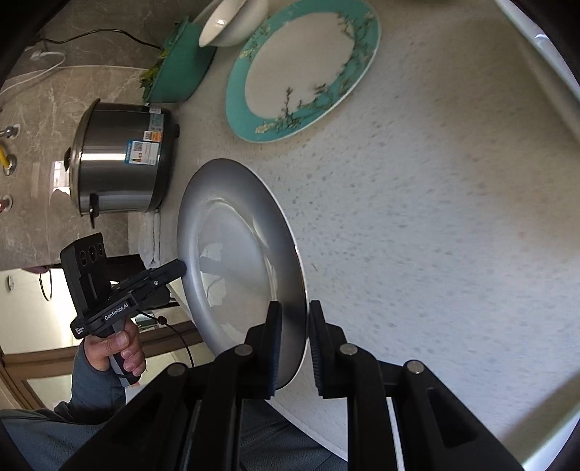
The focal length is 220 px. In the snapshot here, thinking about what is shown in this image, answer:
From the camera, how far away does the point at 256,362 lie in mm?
76

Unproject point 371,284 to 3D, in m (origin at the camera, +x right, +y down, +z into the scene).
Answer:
(0.052, 0.022, 0.137)

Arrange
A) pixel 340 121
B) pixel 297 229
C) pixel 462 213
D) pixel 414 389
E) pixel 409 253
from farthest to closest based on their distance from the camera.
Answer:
pixel 297 229
pixel 340 121
pixel 409 253
pixel 462 213
pixel 414 389

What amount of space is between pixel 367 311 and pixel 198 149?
31.1cm

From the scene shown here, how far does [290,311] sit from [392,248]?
0.072 meters

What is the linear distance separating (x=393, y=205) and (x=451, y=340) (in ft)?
0.301

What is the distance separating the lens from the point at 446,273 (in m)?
0.105

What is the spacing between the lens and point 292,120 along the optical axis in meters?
0.163

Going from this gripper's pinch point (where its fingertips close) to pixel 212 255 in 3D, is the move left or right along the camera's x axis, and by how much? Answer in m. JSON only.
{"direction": "left", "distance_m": 0.075}

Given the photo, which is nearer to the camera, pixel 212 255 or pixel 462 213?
pixel 462 213

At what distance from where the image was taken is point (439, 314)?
10.8 centimetres

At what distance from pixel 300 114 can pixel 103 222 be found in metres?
0.660

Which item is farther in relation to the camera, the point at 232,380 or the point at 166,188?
the point at 166,188

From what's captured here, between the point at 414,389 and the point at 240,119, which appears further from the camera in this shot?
the point at 240,119

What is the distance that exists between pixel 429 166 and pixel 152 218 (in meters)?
0.514

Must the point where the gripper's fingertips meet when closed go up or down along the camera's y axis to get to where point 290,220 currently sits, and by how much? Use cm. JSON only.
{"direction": "up", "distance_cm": 6.2}

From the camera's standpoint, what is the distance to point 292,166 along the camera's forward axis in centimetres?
17.7

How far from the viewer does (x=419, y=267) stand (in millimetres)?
115

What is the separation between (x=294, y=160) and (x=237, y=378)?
0.531 feet

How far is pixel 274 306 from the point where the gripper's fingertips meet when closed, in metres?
0.021

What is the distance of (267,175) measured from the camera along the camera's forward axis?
0.198 m

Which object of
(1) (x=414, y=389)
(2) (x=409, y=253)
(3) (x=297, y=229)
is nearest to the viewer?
(1) (x=414, y=389)

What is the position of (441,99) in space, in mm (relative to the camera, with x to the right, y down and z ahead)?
(92, -92, 89)

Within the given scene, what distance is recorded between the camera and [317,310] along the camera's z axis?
0.358ft

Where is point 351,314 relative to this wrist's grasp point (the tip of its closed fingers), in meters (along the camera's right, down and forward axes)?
(0.041, 0.008, 0.019)

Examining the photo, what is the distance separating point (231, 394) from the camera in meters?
0.055

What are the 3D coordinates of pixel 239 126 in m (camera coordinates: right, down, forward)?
(-0.052, -0.127, 0.199)
